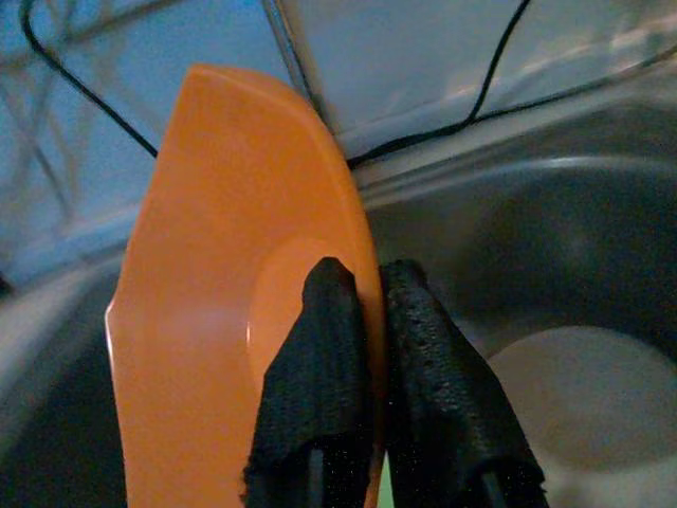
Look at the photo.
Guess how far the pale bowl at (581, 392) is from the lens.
29.5 centimeters
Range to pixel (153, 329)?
21.6 centimeters
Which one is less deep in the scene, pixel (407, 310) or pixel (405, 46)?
pixel (407, 310)
